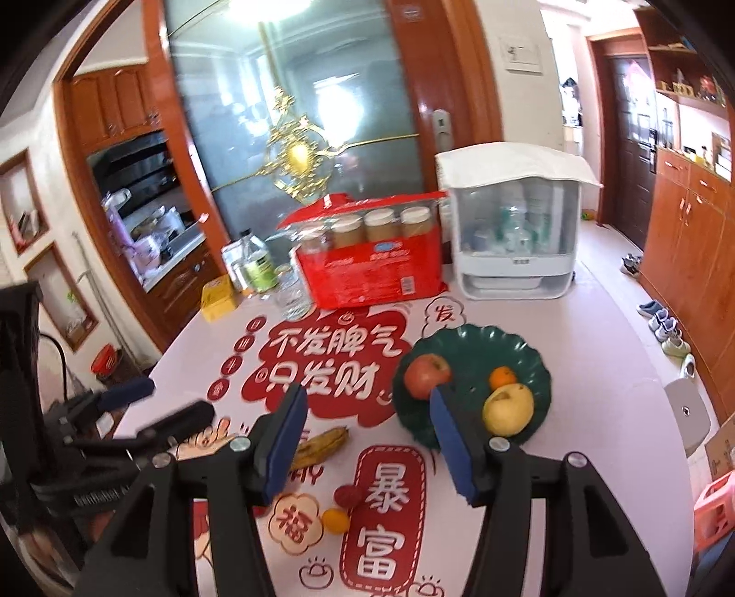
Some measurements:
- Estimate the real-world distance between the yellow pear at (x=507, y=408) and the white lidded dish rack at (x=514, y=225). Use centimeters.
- about 32.6 centimeters
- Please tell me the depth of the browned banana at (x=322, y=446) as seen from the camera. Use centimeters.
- about 34.8 centimeters
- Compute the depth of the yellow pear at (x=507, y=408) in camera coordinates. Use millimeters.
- about 298 millimeters
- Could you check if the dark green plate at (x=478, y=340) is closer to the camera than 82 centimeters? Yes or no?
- yes
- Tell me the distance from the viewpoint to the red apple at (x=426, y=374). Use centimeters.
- about 37.2 centimeters
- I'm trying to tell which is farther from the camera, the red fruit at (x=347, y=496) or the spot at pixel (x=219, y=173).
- the spot at pixel (x=219, y=173)
